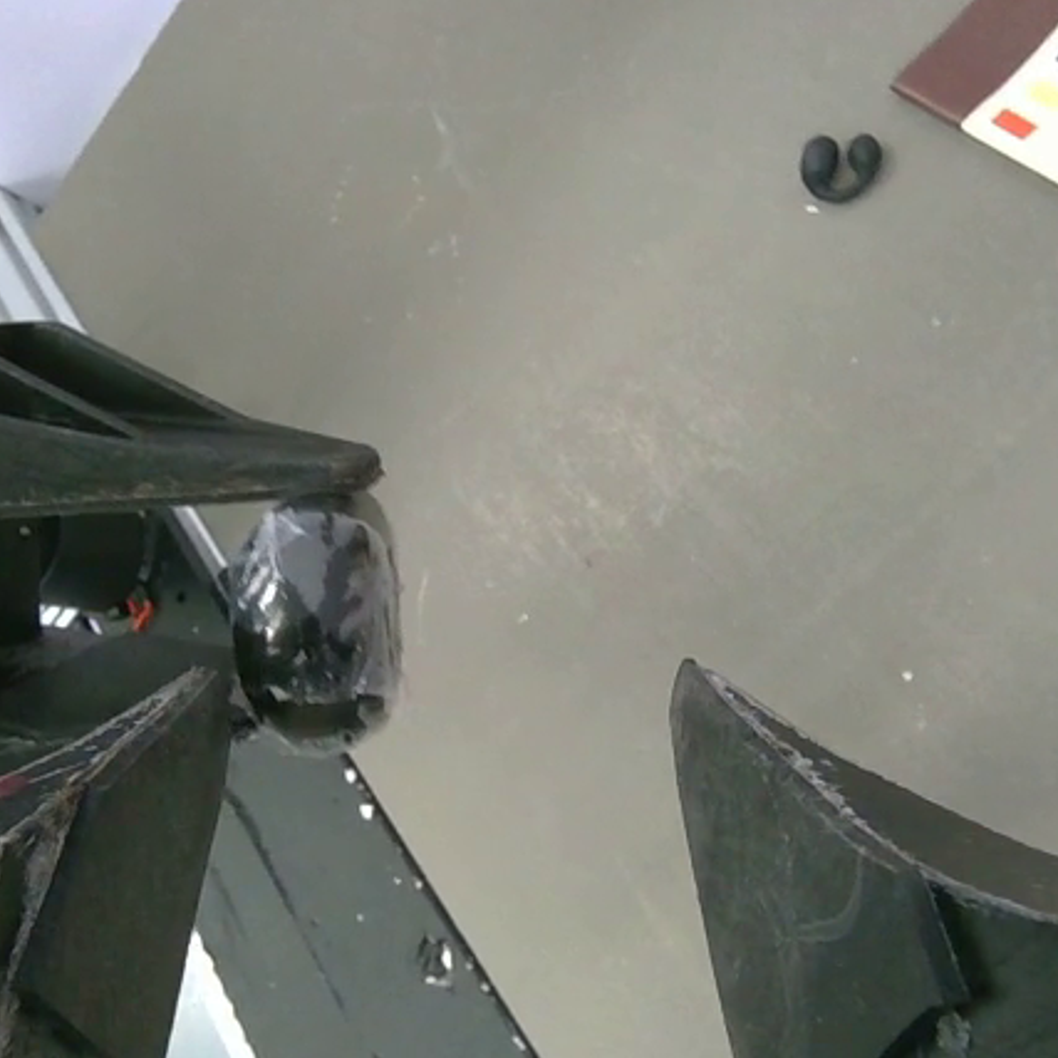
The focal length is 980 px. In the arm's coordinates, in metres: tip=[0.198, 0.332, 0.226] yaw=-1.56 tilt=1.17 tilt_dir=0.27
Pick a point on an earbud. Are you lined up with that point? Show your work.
Earbud: at (818, 157)
Going straight down, the gripper lands at: (779, 738)
Gap right in the picture ≈ 0.033 m
Gap up in the picture ≈ 0.198 m
Picture right, in the arm's axes = (cos(yaw), sin(yaw)) = (cos(-1.56), sin(-1.56)) = (0.011, -1.000)
Picture up, in the arm's axes = (-sin(yaw), cos(yaw)) = (1.000, 0.011)
Move = gap right × picture right + gap up × picture up = 0.033 × (0.011, -1.000) + 0.198 × (1.000, 0.011) = (0.198, -0.031) m
Target = tip + move = (0.198, 0.332) + (0.198, -0.031) = (0.396, 0.301) m
Distance to move = √(0.198² + (-0.031)²) = 0.200 m
Lined up (within 0.02 m)? 0.200 ≥ 0.02, so no
